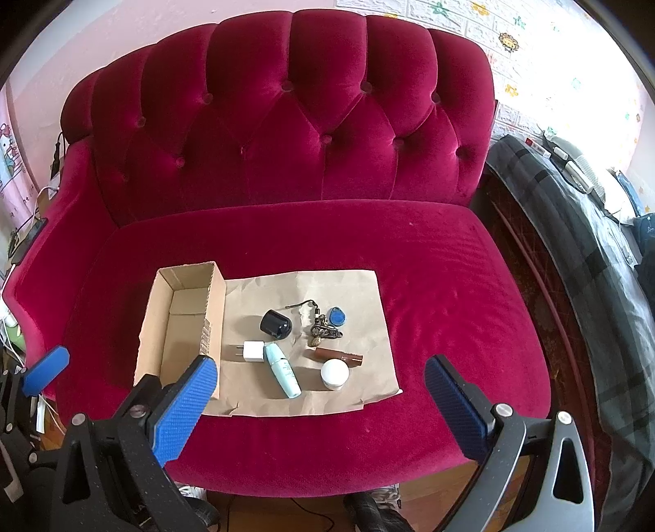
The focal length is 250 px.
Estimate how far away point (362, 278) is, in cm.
44.2
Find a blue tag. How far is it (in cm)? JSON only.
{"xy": [337, 316], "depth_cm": 40.7}
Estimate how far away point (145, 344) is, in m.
0.31
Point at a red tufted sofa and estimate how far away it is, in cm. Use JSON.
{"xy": [287, 123], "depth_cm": 45.7}
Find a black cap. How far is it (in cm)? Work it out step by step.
Pixel: (275, 323)
Edge pixels: (263, 317), (290, 333)
Apparent size = √((290 − 263)² + (333 − 317)²) = 31 px
Actual size ≈ 4.7 cm
Depth = focal length × actual size ÷ apparent size = 250 × 4.7 ÷ 31 = 37.9 cm
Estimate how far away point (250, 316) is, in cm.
40.4
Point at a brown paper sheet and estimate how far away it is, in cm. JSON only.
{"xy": [348, 295], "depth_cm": 42.8}
